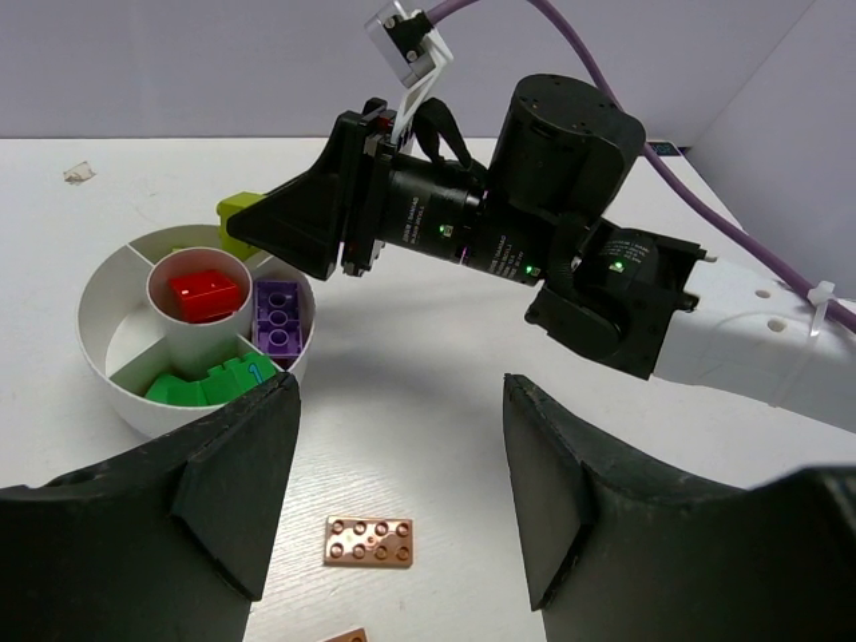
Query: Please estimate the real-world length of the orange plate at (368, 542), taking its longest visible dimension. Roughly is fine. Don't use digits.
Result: Sixty-three millimetres.
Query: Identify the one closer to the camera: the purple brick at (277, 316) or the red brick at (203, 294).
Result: The red brick.
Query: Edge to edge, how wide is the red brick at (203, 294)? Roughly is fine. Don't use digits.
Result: Thirty-nine millimetres.
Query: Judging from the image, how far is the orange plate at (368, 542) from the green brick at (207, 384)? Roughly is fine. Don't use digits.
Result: One hundred sixty-three millimetres.
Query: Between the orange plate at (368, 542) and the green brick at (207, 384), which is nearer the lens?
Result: The green brick.
